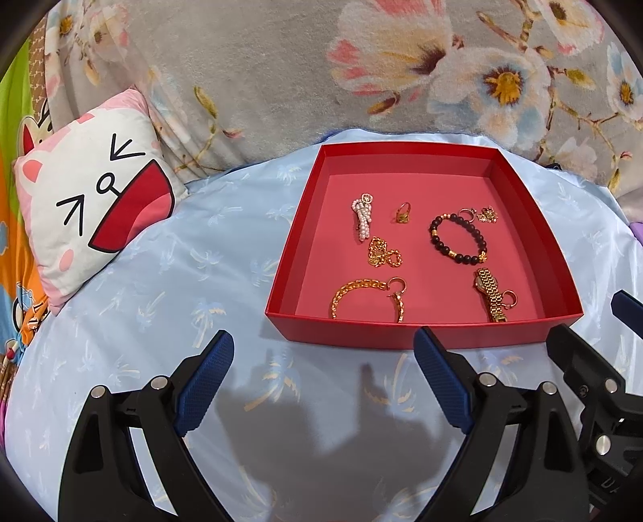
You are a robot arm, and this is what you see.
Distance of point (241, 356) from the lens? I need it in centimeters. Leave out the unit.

18.3

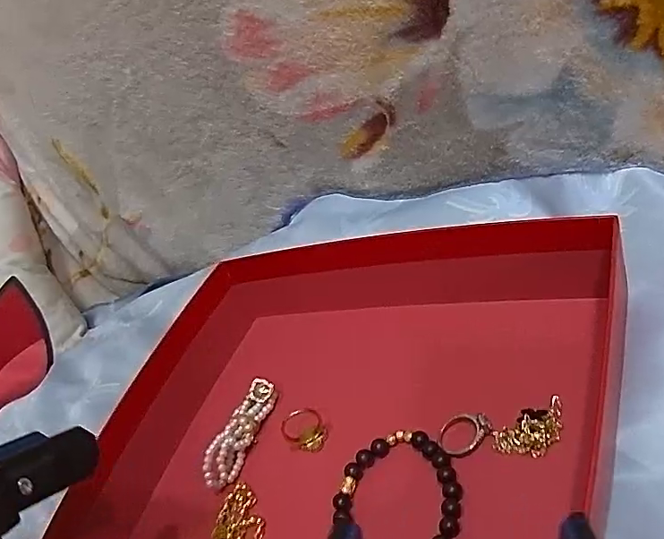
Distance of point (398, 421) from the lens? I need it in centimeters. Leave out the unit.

24.7

